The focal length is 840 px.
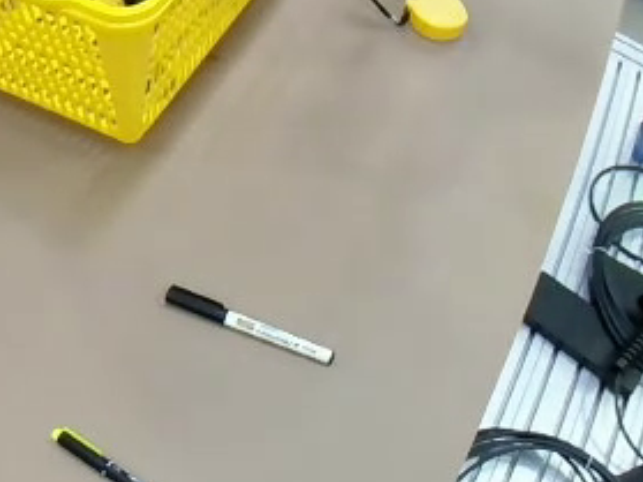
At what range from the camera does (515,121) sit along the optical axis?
79.9 centimetres

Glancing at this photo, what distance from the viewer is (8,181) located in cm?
67.7

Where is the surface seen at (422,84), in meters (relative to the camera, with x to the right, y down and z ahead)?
(0.100, -0.153, 0.804)

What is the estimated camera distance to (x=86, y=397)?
1.924ft

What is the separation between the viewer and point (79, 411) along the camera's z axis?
0.580 m

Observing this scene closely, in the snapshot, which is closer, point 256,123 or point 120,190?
point 120,190

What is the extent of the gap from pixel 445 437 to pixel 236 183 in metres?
0.273

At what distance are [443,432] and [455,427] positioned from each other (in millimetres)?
11

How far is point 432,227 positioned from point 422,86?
16.4cm

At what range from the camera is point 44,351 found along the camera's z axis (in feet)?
1.970

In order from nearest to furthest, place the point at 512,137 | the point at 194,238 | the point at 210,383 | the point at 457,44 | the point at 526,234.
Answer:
the point at 210,383 < the point at 194,238 < the point at 526,234 < the point at 512,137 < the point at 457,44

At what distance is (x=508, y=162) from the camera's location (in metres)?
0.767

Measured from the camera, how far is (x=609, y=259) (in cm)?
88.8

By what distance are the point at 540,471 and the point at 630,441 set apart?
0.358ft

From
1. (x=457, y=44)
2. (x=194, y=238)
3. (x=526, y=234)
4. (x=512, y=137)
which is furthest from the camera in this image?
(x=457, y=44)

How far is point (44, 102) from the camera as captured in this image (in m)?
0.696

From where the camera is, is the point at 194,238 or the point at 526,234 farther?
the point at 526,234

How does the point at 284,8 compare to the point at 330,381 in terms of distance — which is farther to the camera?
the point at 284,8

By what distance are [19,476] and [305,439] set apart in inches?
8.22

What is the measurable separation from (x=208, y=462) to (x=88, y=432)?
9.0 cm

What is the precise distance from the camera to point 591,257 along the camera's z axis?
0.895 metres

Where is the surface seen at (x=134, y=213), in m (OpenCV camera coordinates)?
(-0.153, -0.024, 0.677)

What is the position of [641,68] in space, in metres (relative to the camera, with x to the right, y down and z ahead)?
(0.452, -0.247, 1.107)
